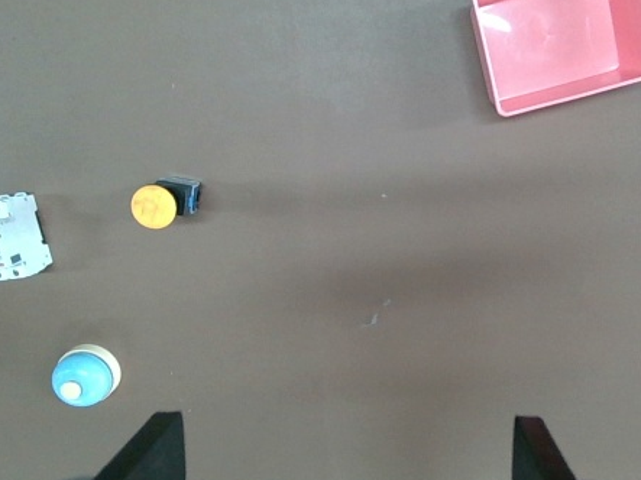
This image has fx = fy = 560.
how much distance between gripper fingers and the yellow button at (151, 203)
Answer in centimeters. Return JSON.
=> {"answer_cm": 38.9}
